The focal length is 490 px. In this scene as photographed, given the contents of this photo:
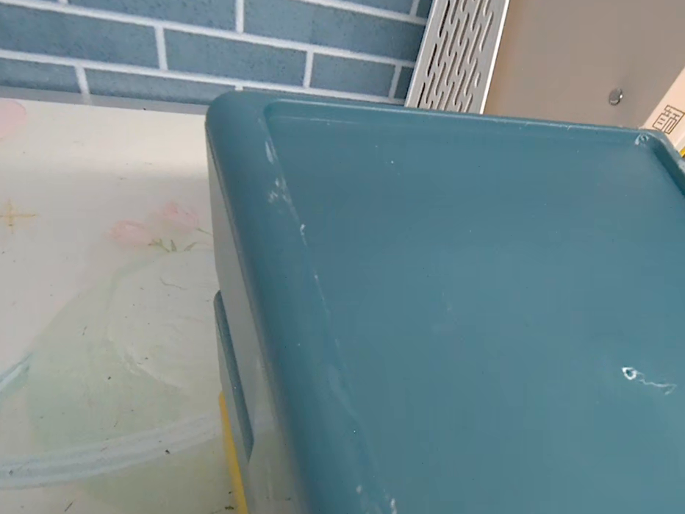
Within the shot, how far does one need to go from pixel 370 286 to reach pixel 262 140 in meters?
0.047

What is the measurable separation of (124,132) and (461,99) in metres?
0.276

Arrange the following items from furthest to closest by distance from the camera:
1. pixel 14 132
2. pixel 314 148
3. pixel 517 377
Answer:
pixel 14 132 → pixel 314 148 → pixel 517 377

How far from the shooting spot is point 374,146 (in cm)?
15.4

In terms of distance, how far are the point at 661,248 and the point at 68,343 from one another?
1.132 feet

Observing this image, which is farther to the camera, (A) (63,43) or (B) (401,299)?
(A) (63,43)

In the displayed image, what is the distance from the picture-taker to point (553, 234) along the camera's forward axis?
0.149m

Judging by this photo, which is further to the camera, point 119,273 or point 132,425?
point 119,273

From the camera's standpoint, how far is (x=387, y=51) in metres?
0.543

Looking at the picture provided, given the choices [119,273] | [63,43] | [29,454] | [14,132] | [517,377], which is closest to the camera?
[517,377]

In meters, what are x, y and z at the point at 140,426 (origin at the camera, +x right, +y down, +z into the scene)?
(-0.119, 0.098, 0.325)

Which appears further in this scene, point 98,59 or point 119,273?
point 98,59

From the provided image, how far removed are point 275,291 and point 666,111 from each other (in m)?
0.239

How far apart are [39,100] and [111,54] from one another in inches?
2.62

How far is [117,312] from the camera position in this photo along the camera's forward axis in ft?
1.224

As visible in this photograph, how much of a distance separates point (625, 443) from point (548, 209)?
7.6cm

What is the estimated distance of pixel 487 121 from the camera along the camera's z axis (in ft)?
0.581

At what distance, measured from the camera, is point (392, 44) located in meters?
0.539

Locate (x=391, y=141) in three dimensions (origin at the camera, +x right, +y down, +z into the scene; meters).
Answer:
(0.016, -0.031, 0.157)

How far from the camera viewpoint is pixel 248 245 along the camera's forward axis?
0.123 m

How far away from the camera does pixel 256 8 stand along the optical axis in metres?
0.500

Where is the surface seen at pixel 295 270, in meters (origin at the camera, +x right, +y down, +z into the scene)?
(-0.009, 0.004, 0.117)

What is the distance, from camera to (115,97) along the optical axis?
0.532m
